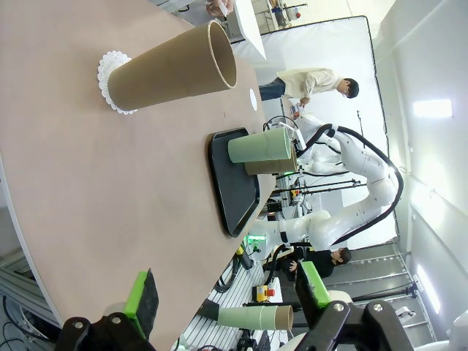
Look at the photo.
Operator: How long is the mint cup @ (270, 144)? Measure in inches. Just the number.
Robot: 6.3
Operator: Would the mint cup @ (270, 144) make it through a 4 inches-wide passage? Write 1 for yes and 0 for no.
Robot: 1
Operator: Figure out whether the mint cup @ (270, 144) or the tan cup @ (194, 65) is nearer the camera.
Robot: tan cup
